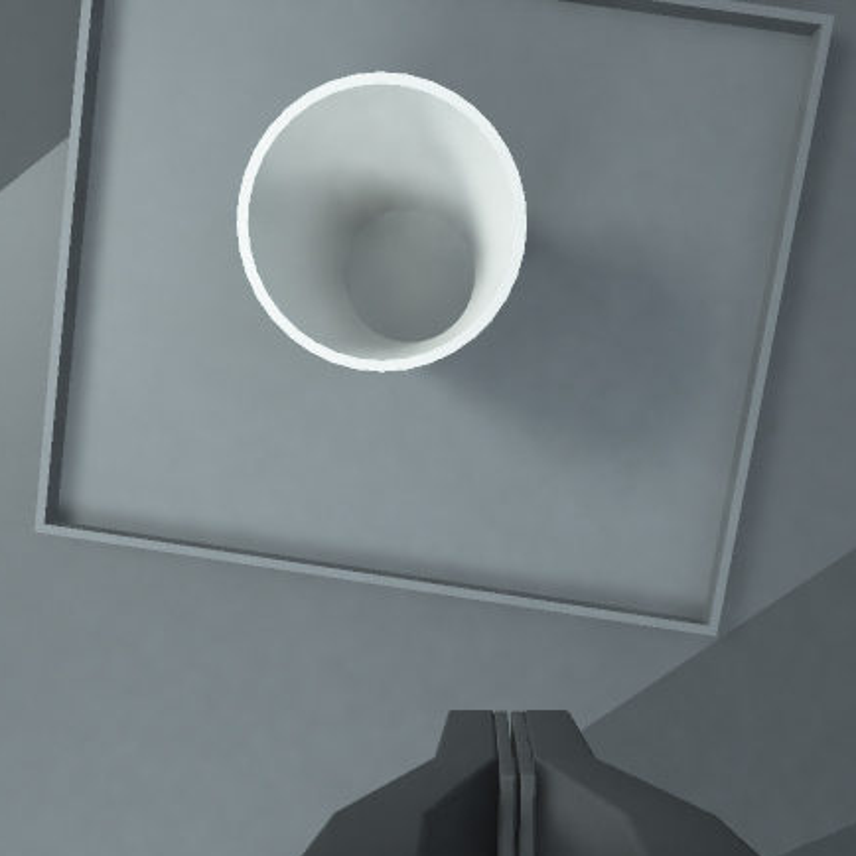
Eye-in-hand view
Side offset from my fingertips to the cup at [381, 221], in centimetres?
4.1 cm left to line up with the cup at [381, 221].
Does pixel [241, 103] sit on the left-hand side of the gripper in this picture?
Yes
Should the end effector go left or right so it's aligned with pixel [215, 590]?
left
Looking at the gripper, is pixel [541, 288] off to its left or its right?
Hmm, right.
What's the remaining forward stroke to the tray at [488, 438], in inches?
Still 5.6 in.
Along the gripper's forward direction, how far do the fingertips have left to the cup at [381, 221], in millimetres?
About 139 mm.
